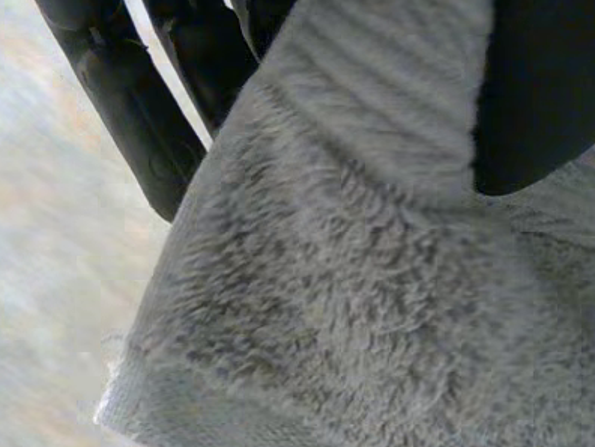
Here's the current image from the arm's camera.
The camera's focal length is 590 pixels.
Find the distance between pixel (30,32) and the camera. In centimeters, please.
57.1 centimeters from the camera.
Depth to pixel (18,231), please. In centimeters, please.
Pixel (18,231) sits about 55.9 centimeters away.
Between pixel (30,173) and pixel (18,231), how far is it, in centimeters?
The distance is about 5.4 centimeters.
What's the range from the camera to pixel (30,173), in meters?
Roughly 0.562 meters from the viewpoint.
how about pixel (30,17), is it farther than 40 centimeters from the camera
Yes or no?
Yes
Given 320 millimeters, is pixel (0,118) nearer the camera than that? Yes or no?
No
